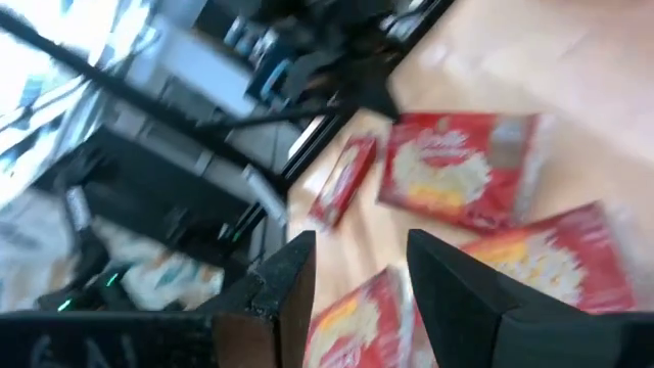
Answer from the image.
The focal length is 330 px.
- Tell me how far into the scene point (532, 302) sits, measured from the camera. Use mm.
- 60 mm or so.
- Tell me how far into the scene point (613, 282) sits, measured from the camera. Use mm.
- 193 mm or so.
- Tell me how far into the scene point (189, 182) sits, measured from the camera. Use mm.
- 3119 mm or so.
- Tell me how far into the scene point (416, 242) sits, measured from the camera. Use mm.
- 95 mm or so.
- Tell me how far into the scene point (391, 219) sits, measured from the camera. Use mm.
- 400 mm or so.
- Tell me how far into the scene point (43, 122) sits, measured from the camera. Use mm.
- 3436 mm or so.
